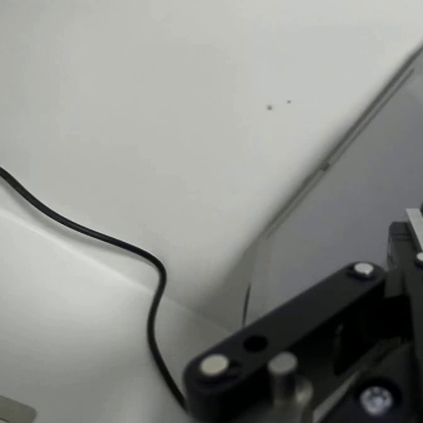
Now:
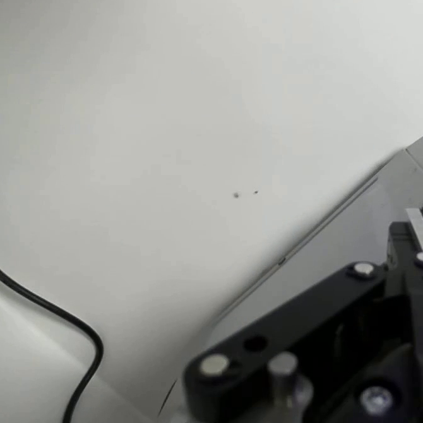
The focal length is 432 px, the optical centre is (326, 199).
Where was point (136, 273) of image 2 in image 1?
[183, 197]
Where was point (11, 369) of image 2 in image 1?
[88, 300]
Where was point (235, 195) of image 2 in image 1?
[270, 107]
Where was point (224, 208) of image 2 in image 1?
[260, 122]
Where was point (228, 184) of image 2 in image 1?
[261, 96]
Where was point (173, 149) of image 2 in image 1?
[201, 67]
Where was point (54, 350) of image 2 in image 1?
[119, 278]
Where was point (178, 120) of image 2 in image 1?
[201, 34]
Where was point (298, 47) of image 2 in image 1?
out of view
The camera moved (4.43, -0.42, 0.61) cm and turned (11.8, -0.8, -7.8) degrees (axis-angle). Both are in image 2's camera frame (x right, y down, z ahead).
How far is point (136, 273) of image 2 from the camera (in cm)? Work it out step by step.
Same point in image 1: (183, 197)
Lens distortion: small
Corrected for the turn = (183, 197) rotated by (-11.8, 0.8, 7.8) degrees = (183, 267)
Parallax in x = 183 - 136 = 47 px
Pixels from centre = 183 - 326 = -143 px
Depth = (focal length * move right - pixels from centre * move ahead) / parallax = (432 * 4.43 - (-143) * 0.61) / 47 = (1913.76 - (-87.23)) / 47 = 2000.99 / 47 = 42.6 cm
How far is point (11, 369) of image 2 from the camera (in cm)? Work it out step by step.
Same point in image 1: (88, 300)
Lens distortion: small
Corrected for the turn = (88, 300) rotated by (-11.8, 0.8, 7.8) degrees = (62, 362)
Parallax in x = 62 - 11 = 51 px
Pixels from centre = 62 - 326 = -264 px
Depth = (focal length * move right - pixels from centre * move ahead) / parallax = (432 * 4.43 - (-264) * 0.61) / 51 = (1913.76 - (-161.04)) / 51 = 2074.8 / 51 = 40.7 cm
